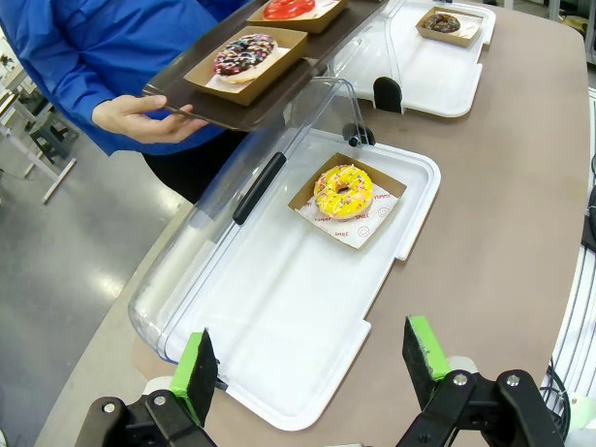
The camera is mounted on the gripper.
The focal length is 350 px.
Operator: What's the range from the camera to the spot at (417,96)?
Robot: It's 62.7 cm away.
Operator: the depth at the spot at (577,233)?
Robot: Maybe 42.1 cm.
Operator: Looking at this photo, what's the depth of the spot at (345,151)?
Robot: 59.8 cm, roughly.
